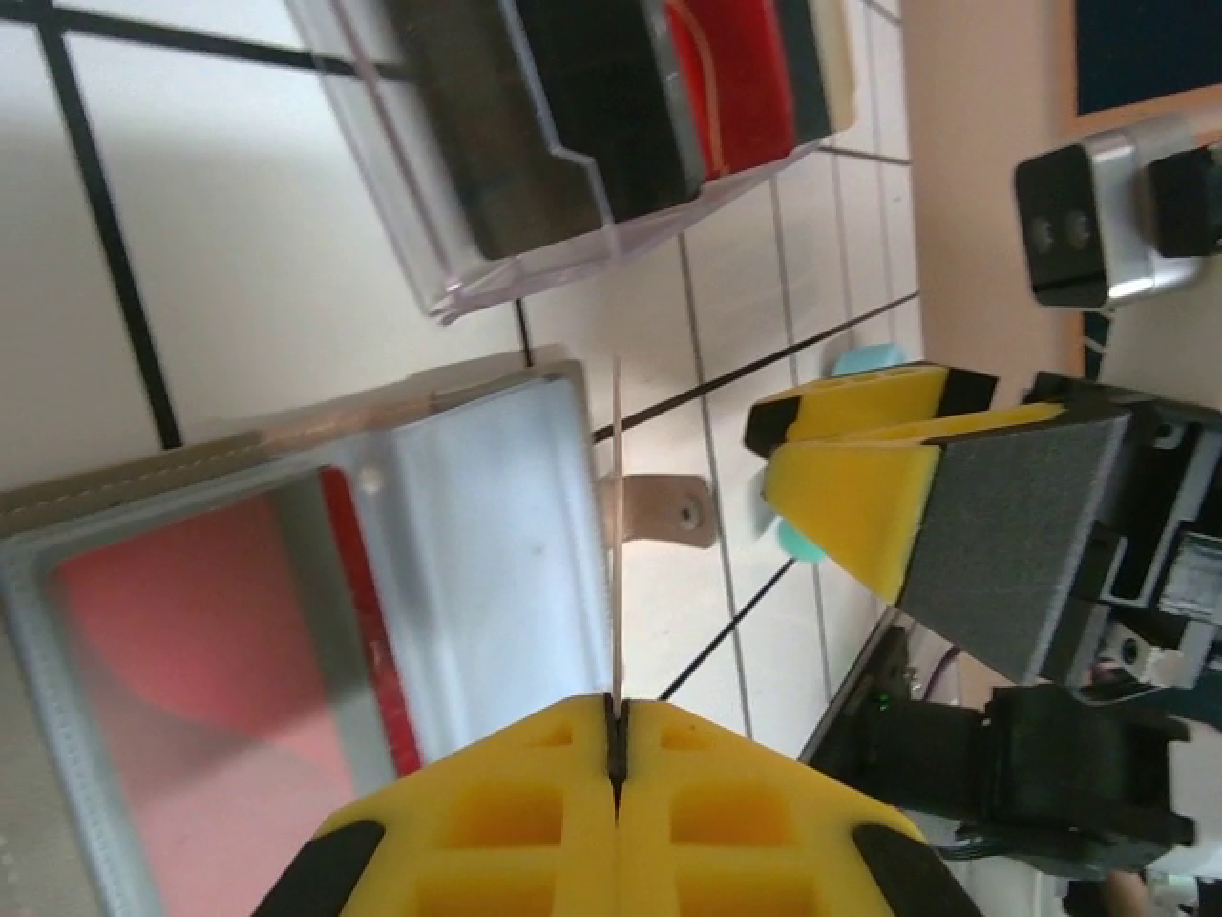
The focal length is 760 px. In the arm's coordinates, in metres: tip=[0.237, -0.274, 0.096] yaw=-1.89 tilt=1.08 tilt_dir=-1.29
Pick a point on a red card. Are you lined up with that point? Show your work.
Red card: pixel (728, 39)
Going straight down, the gripper lands at: (263, 666)
Error right in the picture: about 0.083 m
Error up in the picture: about 0.142 m
Picture right, in the arm's axes = (cos(yaw), sin(yaw)) = (cos(-1.89), sin(-1.89)) = (-0.314, -0.949)
Picture up, in the arm's axes = (-sin(yaw), cos(yaw)) = (0.949, -0.314)
Move = error right * picture right + error up * picture up = 0.083 * (-0.314, -0.949) + 0.142 * (0.949, -0.314) = (0.109, -0.123) m
Goal = tip + move = (0.237, -0.274) + (0.109, -0.123) = (0.346, -0.397) m
Length of the move = sqrt(0.109^2 + (-0.123)^2) = 0.164 m
Lined up (within 0.02 m)? 0.164 >= 0.02, so no
